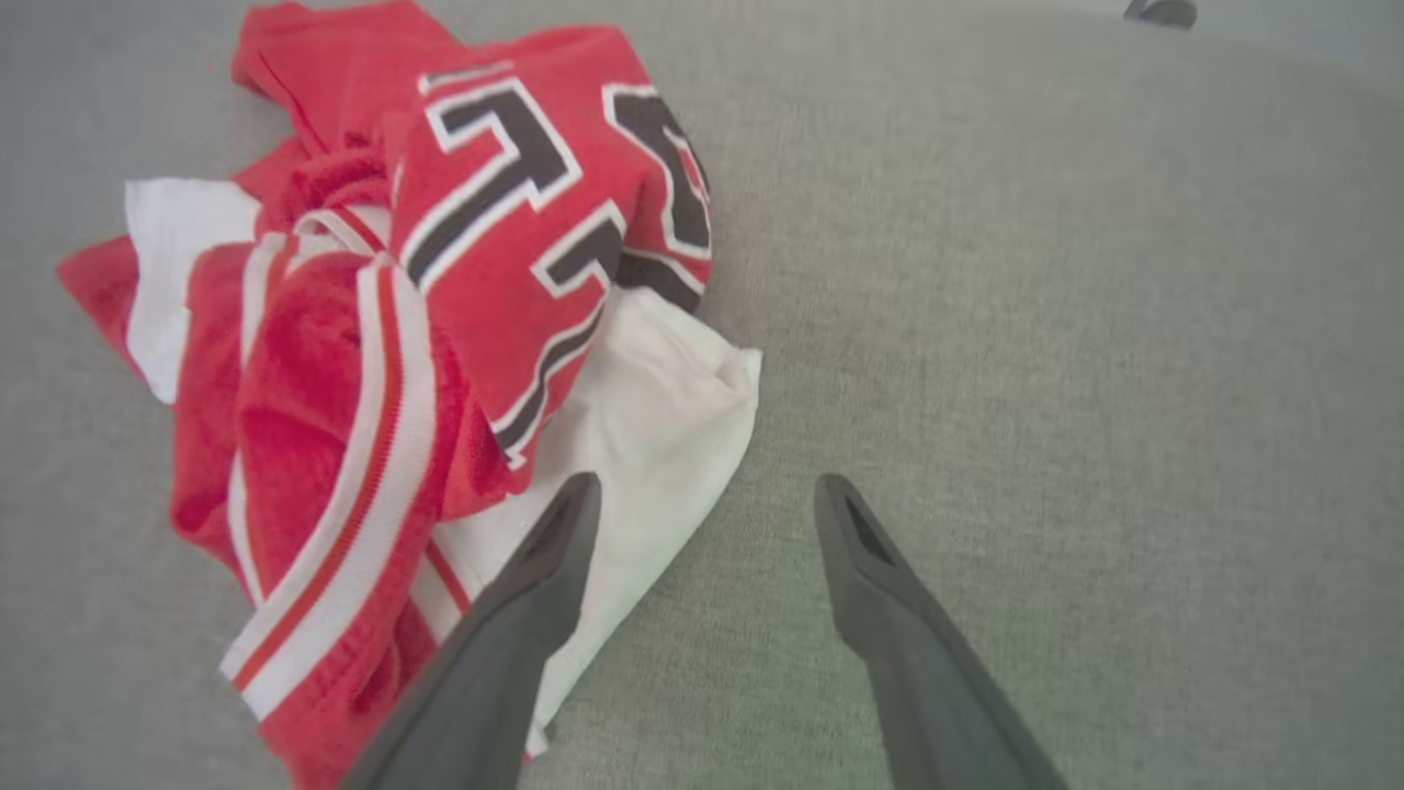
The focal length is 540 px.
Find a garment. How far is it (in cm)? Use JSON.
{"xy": [348, 316], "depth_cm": 12.1}
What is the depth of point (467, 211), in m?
0.102
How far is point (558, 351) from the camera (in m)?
0.117
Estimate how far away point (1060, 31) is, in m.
0.238
